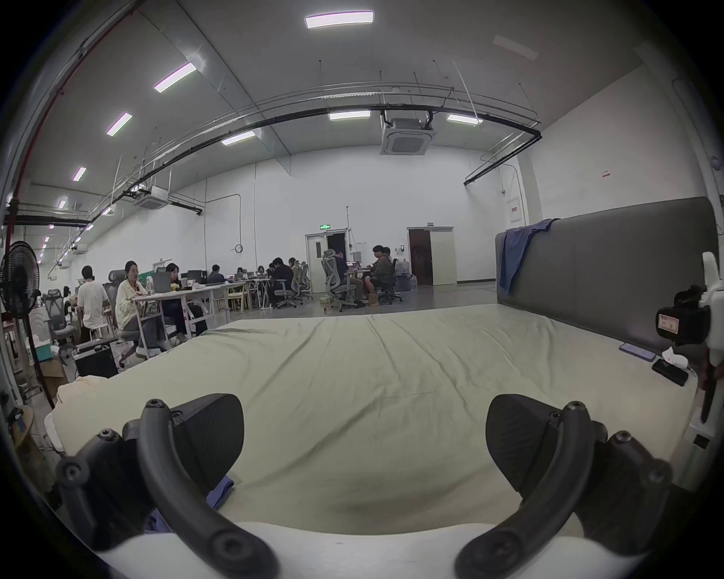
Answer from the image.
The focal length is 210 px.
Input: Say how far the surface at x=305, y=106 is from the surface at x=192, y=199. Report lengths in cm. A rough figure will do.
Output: Just about 655 cm.
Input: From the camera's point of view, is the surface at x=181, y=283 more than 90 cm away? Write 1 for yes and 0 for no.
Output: 1
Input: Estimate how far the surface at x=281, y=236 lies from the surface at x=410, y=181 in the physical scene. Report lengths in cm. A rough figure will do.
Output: About 502 cm apart.
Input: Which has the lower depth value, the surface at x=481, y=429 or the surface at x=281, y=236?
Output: The surface at x=481, y=429 is closest.
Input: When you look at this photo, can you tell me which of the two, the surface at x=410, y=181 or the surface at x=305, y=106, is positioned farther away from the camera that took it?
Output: The surface at x=410, y=181, I'd say.
